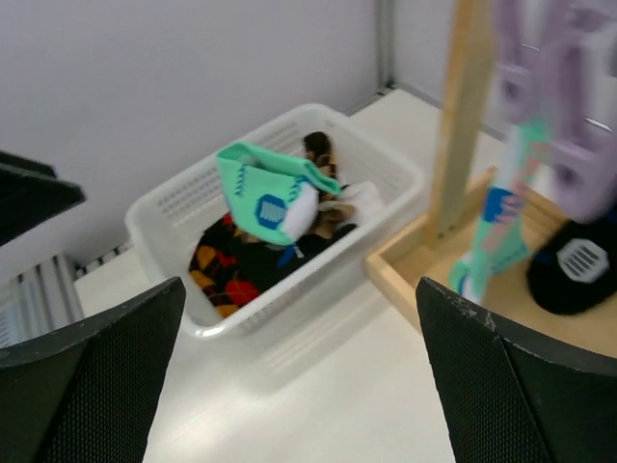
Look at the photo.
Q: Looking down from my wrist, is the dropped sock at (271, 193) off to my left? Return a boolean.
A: True
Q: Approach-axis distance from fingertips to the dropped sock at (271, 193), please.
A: 283 mm
